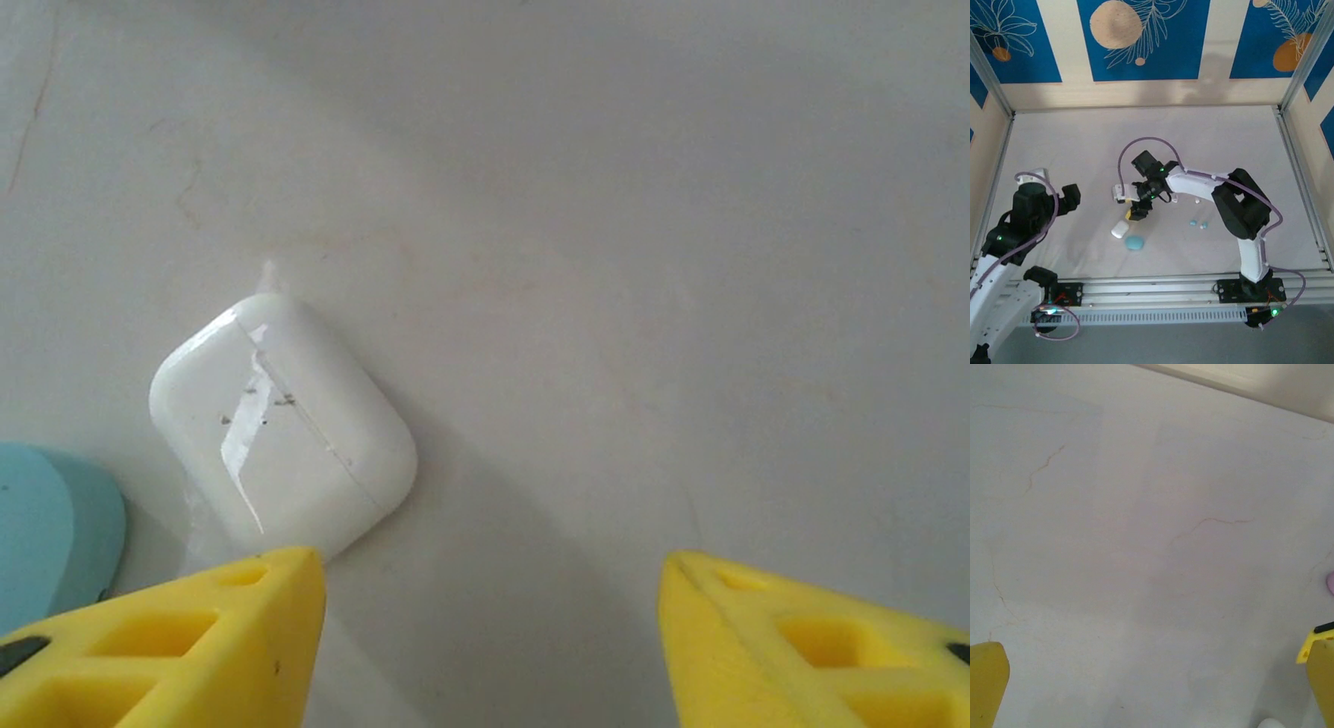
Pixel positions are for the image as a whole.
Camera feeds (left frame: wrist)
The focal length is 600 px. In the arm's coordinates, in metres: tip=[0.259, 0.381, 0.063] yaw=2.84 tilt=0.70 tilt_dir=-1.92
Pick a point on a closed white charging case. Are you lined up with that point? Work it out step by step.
Closed white charging case: at (283, 425)
Going straight down, the gripper lands at: (482, 555)
Error right in the picture ≈ -0.044 m
Error up in the picture ≈ 0.027 m
Picture right, in the arm's axes = (cos(yaw), sin(yaw)) = (cos(2.84), sin(2.84)) = (-0.955, 0.297)
Picture up, in the arm's axes = (-sin(yaw), cos(yaw)) = (-0.297, -0.955)
Move = error right × picture right + error up × picture up = -0.044 × (-0.955, 0.297) + 0.027 × (-0.297, -0.955) = (0.034, -0.039) m
New position = tip + move = (0.259, 0.381) + (0.034, -0.039) = (0.293, 0.342) m
Distance to move = √(0.034² + (-0.039)²) = 0.052 m
Lined up (within 0.02 m)? 0.052 ≥ 0.02, so no
